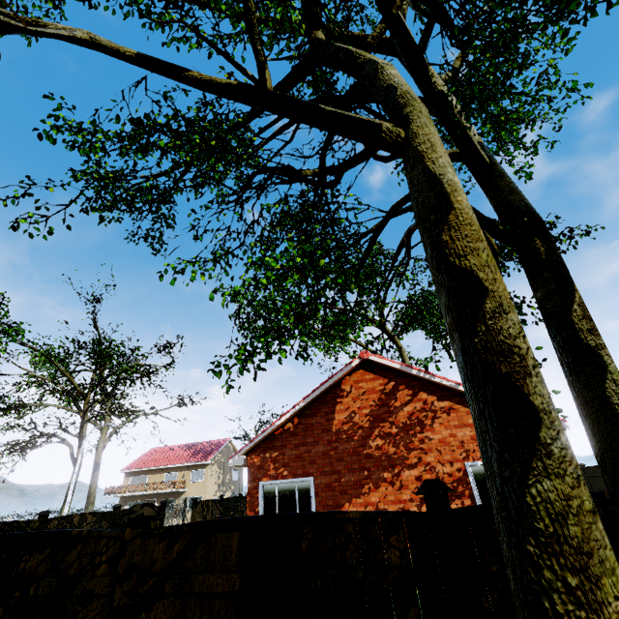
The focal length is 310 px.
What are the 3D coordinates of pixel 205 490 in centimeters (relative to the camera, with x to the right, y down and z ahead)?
(-1311, 2287, 3903)

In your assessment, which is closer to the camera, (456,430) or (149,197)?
(149,197)

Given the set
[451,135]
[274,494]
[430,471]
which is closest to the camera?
[451,135]

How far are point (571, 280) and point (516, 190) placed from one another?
2.72 m

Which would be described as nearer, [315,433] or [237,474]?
[315,433]

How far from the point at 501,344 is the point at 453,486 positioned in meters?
10.2

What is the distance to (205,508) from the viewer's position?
60.6ft

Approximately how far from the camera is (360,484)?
10344 millimetres

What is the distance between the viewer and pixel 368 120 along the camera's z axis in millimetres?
3119

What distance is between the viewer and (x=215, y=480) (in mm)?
41156

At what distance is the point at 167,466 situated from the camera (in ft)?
135

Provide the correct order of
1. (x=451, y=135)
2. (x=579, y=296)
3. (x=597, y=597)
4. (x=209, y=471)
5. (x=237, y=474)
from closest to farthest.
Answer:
(x=597, y=597)
(x=579, y=296)
(x=451, y=135)
(x=209, y=471)
(x=237, y=474)

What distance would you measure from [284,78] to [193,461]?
147 feet

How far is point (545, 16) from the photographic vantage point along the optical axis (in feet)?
12.9

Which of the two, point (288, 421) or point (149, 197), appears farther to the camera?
point (288, 421)

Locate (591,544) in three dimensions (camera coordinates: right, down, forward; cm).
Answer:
(111, 93, 122)

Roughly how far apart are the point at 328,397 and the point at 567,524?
1101 centimetres

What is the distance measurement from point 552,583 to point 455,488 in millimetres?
10181

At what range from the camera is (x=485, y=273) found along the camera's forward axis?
6.09 feet

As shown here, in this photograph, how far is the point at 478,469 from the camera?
9.69 m

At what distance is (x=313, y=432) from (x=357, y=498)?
253 cm

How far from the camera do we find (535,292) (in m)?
6.75

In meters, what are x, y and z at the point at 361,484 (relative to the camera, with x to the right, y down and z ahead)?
(1.73, 5.83, 10.34)
